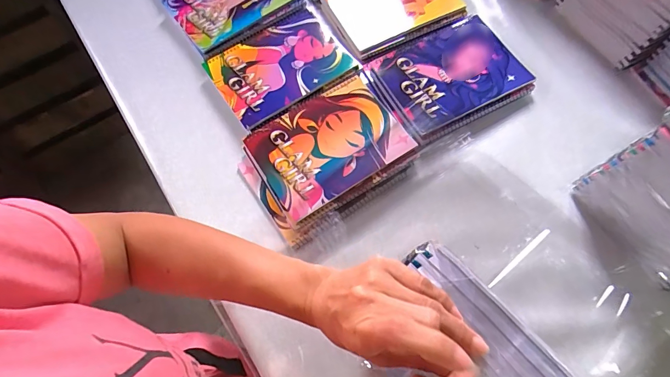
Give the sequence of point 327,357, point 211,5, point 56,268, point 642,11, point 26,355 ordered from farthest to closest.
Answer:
point 211,5, point 642,11, point 327,357, point 56,268, point 26,355

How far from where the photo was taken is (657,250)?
41.1cm

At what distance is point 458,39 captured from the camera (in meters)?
0.567

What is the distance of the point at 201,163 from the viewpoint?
535 mm

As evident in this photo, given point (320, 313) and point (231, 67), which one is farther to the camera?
point (231, 67)

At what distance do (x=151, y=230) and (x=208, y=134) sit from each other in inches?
10.06

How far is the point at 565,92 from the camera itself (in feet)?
1.853

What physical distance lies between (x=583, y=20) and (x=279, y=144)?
1.671 ft

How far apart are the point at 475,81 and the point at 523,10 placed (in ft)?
0.644

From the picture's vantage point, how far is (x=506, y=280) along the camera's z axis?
1.508 ft

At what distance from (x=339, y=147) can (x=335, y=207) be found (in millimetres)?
86

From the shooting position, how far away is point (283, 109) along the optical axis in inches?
20.97

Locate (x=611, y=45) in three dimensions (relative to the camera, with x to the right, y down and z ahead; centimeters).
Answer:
(41.3, -21.3, 54.7)

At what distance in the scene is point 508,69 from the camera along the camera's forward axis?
543mm

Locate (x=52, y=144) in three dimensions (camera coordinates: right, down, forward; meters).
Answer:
(-0.949, -0.148, 1.232)

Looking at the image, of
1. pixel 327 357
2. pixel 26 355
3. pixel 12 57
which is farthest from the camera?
pixel 12 57

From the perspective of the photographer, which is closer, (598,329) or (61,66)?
(598,329)

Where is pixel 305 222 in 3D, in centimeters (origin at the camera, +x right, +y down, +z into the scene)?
(-3.9, 4.4, 47.7)

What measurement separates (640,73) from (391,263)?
1.844 feet

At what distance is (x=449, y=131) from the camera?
20.62 inches

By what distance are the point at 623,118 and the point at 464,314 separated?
47.9 cm

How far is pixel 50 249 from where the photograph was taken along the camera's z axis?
0.247 m

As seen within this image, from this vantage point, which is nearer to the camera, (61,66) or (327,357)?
(327,357)
